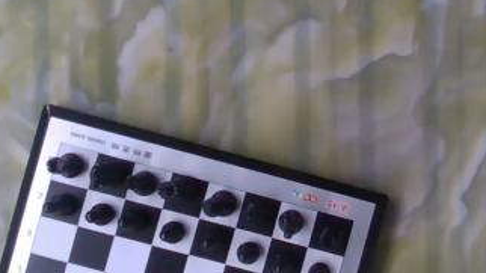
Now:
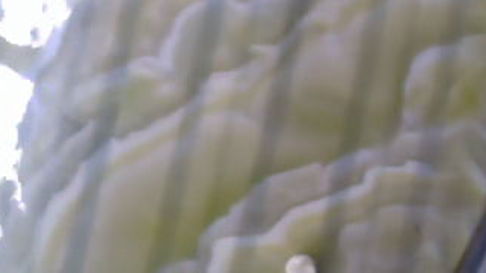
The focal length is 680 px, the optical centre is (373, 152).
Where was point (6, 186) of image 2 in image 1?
out of view
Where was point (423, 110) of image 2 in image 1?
out of view
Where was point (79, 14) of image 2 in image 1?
out of view
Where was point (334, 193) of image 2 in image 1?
out of view
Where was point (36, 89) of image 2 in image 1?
out of view
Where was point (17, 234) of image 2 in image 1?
out of view
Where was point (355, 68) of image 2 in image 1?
out of view
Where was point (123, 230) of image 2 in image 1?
out of view
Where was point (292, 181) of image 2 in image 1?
out of view
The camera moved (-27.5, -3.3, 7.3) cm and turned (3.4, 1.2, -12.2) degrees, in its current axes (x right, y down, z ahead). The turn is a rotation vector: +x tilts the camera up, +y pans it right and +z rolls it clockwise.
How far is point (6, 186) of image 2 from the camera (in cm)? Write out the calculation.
In image 1: out of view, so can't triangulate
Estimated depth ≈ 33.4 cm
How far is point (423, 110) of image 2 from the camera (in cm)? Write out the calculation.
In image 1: out of view, so can't triangulate
Estimated depth ≈ 34.4 cm
